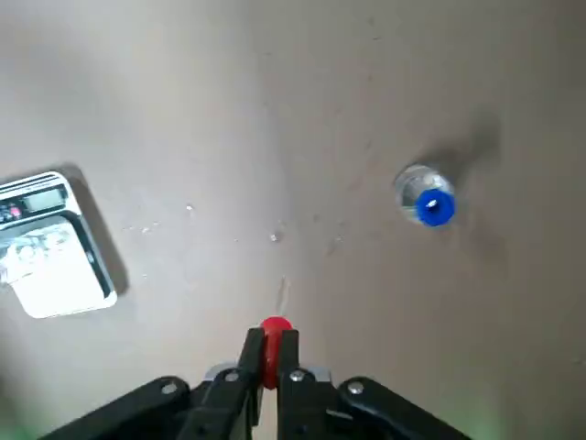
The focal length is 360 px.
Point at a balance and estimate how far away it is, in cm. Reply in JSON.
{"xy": [51, 265], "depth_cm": 49.1}
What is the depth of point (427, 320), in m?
0.488
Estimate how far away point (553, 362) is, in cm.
48.5
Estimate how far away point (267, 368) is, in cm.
13.2
